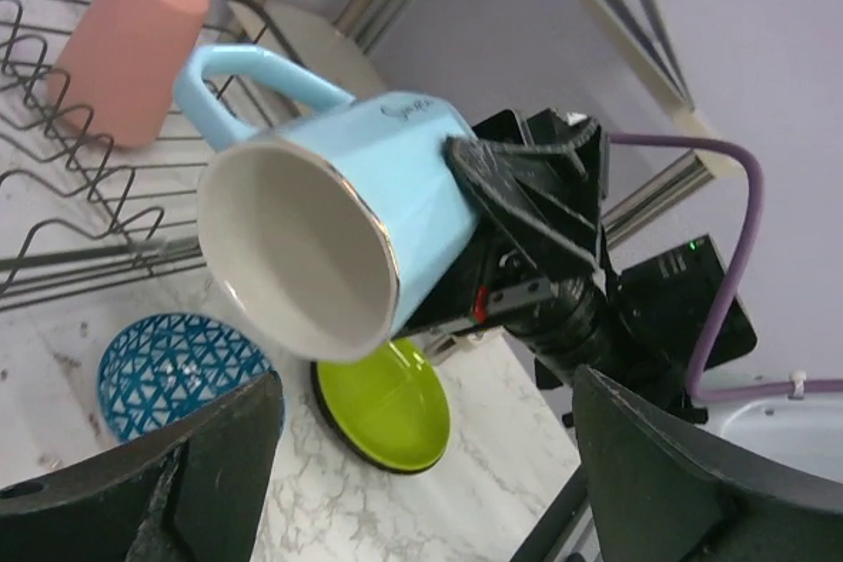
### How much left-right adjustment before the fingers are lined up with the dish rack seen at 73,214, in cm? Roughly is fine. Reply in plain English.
Taken left-right from the claw, the dish rack seen at 73,214 is located 27 cm to the left.

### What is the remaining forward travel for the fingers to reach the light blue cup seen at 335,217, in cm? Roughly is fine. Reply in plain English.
Depth-wise, along the approach, the light blue cup seen at 335,217 lies in front of the fingers by 7 cm.

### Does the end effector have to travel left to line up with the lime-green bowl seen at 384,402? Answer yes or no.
yes

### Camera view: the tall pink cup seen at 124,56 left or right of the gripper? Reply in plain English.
The lateral correction needed for the tall pink cup seen at 124,56 is to the left.

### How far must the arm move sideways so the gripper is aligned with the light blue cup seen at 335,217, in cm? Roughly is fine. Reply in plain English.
Measured sideways from the fingers, the position of the light blue cup seen at 335,217 is 3 cm to the left.

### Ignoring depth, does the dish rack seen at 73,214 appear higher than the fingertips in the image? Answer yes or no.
Yes.

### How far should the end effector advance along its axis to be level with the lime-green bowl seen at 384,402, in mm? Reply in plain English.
Depth-wise, along the approach, the lime-green bowl seen at 384,402 lies in front of the fingers by 190 mm.

